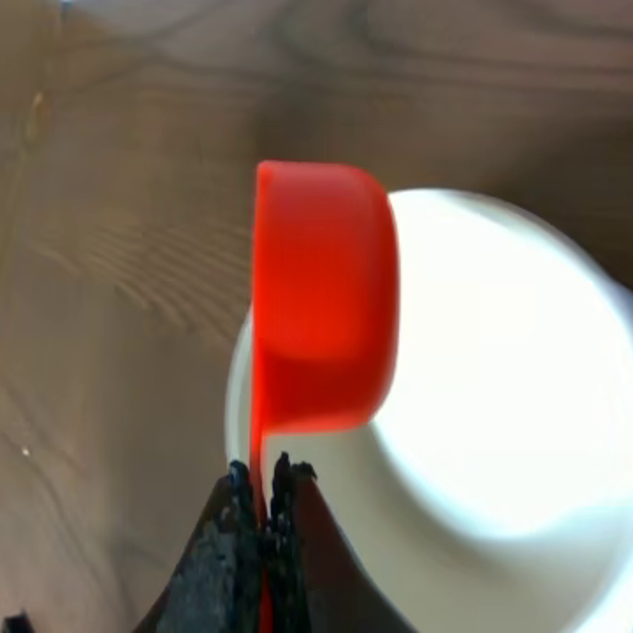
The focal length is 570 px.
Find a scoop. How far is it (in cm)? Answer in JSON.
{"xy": [322, 252], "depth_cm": 9.3}
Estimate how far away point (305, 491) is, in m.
0.079
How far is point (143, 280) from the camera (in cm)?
54.2
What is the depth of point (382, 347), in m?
0.094
